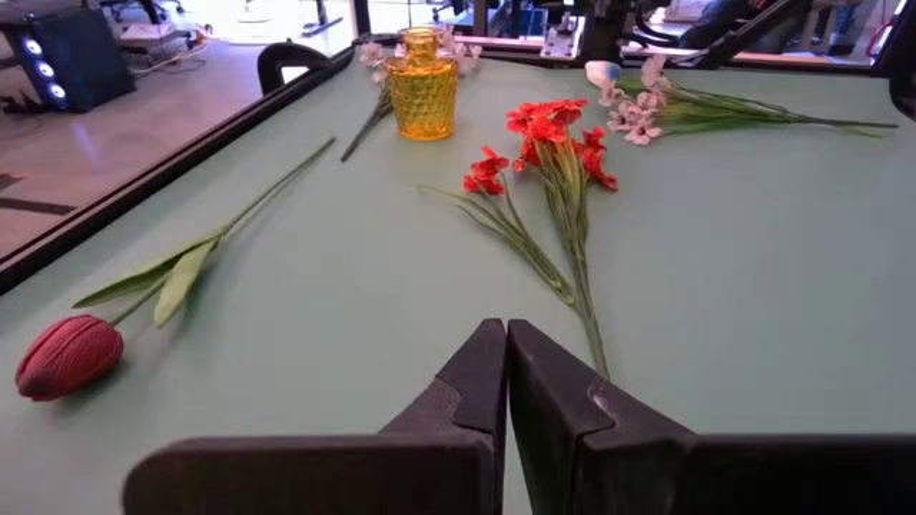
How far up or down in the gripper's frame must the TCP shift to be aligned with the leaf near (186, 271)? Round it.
down by 2 inches

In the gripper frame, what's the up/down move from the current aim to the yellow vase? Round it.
up by 3 inches

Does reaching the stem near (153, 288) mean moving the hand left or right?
left

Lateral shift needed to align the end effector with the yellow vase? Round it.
left by 2 inches

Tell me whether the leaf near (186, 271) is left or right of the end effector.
left

